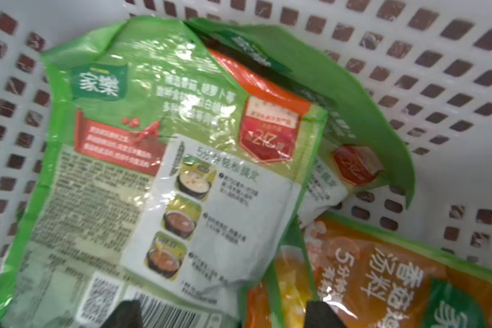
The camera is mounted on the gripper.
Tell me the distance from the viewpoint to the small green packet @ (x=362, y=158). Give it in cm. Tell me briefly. 15.4 cm or so.
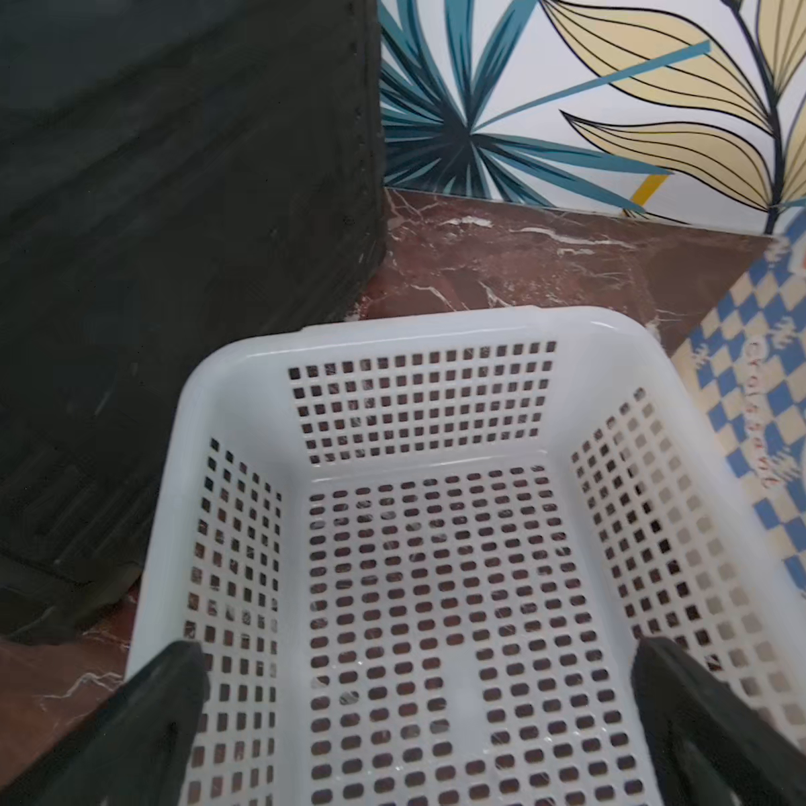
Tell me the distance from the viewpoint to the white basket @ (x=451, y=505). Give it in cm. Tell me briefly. 31.0 cm or so.
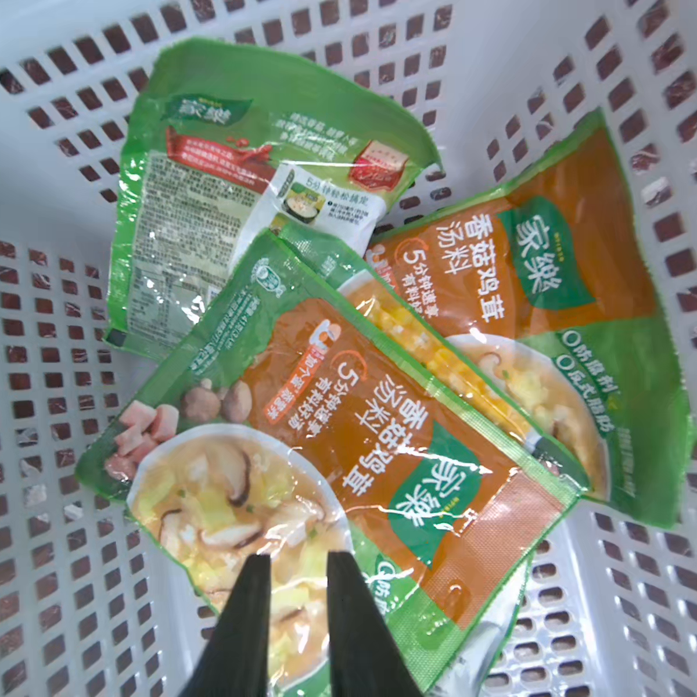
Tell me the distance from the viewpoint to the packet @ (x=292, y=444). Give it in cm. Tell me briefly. 15.6 cm or so.
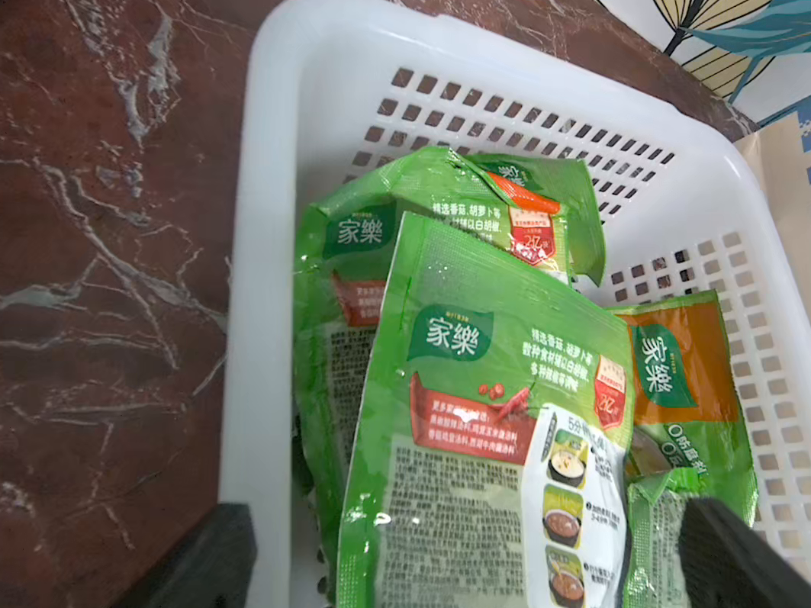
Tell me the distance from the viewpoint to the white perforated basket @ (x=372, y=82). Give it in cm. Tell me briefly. 18.6 cm or so.
